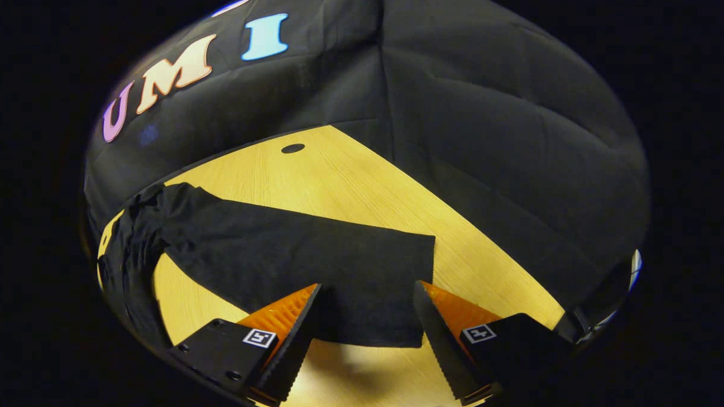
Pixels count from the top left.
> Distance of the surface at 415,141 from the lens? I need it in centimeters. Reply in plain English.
The distance between the lens and the surface at 415,141 is 73.2 cm.
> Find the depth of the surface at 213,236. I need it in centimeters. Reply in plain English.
The depth of the surface at 213,236 is 19.5 cm.
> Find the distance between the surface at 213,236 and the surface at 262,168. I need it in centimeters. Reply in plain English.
In the real scene, the surface at 213,236 and the surface at 262,168 are separated by 19.5 cm, point to point.
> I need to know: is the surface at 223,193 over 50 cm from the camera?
no
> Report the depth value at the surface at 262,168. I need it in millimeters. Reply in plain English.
In this image, the depth of the surface at 262,168 is roughly 346 mm.
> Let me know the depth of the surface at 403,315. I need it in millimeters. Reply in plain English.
Along the camera's viewing axis, the surface at 403,315 is 126 mm out.
